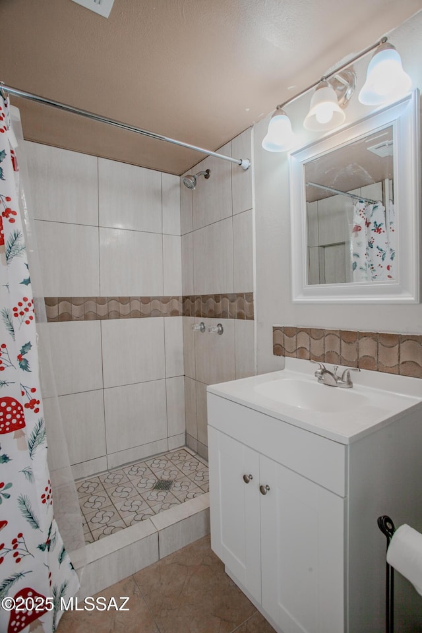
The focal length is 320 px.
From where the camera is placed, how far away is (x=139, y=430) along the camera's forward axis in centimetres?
234

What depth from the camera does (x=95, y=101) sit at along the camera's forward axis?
1.54 m

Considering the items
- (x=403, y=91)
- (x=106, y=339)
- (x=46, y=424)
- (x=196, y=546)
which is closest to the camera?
(x=403, y=91)

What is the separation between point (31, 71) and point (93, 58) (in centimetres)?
29

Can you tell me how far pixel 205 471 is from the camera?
83.8 inches

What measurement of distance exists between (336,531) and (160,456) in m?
1.74

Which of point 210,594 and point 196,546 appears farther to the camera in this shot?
point 196,546

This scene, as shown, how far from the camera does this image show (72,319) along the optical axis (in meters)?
2.08

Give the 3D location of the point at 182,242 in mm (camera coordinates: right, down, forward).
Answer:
(-217, -573, 2475)

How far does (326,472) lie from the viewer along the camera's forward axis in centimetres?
91

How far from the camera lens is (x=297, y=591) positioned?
1.03 metres

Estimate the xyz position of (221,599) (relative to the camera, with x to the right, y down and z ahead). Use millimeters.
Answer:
(46, 1199, 1358)

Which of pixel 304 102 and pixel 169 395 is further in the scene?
pixel 169 395

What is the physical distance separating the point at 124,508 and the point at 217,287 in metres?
1.40

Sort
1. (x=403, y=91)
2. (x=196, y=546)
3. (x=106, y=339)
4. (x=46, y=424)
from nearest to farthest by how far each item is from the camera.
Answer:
(x=403, y=91)
(x=46, y=424)
(x=196, y=546)
(x=106, y=339)

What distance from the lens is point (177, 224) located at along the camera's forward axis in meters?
2.47

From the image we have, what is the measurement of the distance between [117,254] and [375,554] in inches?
80.5

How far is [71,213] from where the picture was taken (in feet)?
6.71

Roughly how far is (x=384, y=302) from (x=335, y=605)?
97 cm

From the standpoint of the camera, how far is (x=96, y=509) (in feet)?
5.86

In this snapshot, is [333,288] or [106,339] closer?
[333,288]

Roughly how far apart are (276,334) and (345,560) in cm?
99

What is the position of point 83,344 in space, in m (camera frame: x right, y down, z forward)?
(-0.84, 0.19, 2.12)
